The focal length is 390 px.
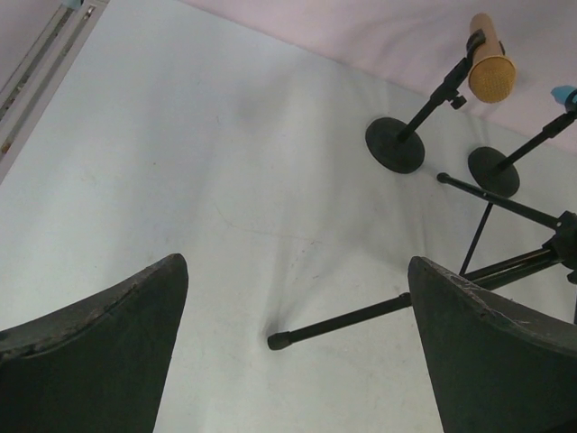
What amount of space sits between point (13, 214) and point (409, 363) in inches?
19.56

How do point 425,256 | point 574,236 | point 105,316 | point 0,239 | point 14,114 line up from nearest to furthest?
point 105,316 → point 574,236 → point 0,239 → point 14,114 → point 425,256

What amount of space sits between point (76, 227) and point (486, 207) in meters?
0.647

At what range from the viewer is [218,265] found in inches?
18.50

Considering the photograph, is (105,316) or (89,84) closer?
(105,316)

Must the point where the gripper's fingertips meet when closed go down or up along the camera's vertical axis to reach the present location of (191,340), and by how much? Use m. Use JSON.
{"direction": "down", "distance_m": 0.116}

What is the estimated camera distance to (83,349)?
8.0 centimetres

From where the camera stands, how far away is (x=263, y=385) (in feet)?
1.388

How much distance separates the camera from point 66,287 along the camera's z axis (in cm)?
40.4

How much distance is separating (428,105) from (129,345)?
58.8 cm

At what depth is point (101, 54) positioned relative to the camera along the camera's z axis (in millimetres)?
558

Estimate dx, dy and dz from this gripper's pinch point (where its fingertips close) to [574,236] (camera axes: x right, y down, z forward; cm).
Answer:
(26.6, 0.1, 20.3)

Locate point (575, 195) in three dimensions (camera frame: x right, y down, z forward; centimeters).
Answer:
(61.7, -4.6, 80.7)

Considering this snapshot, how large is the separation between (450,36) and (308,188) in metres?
0.392

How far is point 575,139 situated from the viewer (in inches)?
33.41

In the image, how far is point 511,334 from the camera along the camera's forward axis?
7.5 centimetres

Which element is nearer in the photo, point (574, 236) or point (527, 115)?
point (574, 236)

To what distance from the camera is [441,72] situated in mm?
741

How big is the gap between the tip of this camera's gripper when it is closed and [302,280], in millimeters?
355

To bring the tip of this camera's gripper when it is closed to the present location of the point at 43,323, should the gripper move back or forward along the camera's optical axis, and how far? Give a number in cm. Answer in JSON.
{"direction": "back", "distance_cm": 6.4}

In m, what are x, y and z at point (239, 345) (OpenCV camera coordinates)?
(-0.055, 0.144, 0.434)

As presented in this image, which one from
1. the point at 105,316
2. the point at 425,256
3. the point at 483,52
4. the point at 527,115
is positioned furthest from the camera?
the point at 527,115

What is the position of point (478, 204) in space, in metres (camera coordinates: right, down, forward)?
(0.342, -0.022, 0.685)

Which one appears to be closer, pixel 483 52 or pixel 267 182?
pixel 483 52

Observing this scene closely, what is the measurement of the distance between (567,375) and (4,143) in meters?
0.579

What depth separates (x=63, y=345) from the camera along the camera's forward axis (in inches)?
2.89

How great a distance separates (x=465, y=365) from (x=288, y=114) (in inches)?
22.52
